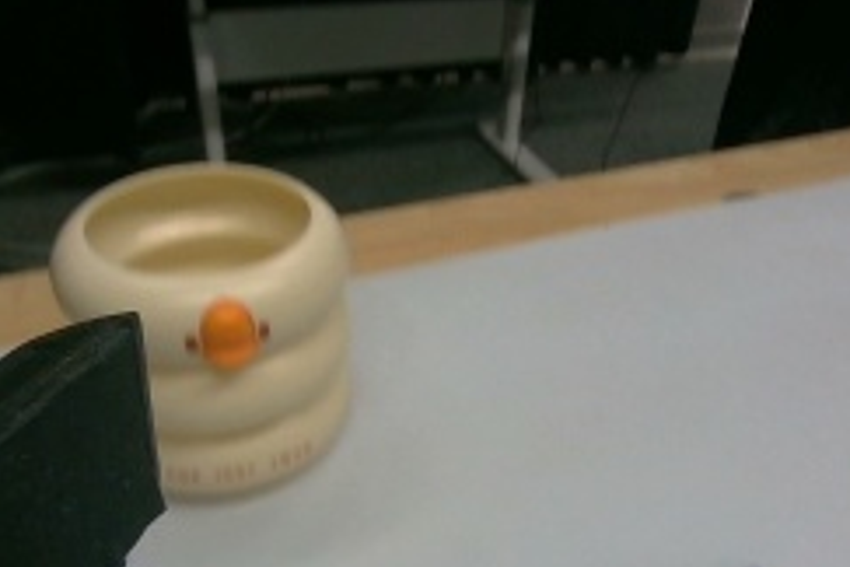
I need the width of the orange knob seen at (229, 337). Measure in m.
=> Approx. 0.019 meters
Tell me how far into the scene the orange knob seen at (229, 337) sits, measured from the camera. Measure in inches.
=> Approx. 9.4 inches
